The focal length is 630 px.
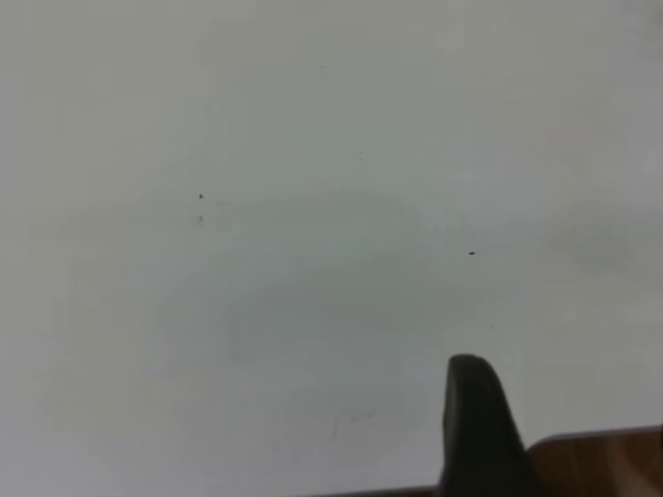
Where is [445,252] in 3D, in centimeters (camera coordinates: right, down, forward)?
(8.0, -0.3, 47.0)

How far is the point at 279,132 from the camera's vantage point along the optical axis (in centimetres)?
52.3

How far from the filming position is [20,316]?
45.3 cm

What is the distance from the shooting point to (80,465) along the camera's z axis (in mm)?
407

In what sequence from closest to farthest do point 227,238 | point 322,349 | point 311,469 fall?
1. point 311,469
2. point 322,349
3. point 227,238

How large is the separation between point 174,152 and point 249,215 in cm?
8.7

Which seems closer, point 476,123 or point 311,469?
point 311,469

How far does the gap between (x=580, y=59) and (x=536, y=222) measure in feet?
0.560

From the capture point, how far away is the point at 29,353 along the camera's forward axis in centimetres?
44.0

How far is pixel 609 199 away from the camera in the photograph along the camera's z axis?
1.601 ft

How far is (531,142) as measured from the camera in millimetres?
512

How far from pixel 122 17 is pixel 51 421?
0.365m

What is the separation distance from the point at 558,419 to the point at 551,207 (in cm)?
16.1

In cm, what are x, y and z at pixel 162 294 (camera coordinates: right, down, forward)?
(-12.7, 2.8, 45.9)

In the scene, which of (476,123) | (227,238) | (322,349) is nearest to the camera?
(322,349)

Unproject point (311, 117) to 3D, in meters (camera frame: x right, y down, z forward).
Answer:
(-0.023, -0.116, 0.528)

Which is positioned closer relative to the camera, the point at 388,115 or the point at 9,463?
the point at 9,463

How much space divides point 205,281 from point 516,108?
0.289 metres

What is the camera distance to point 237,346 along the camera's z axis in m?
0.440

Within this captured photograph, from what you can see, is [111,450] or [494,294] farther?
[494,294]

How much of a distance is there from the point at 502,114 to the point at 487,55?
0.065m

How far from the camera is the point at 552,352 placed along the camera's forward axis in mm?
435

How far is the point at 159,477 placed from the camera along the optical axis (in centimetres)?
40.3
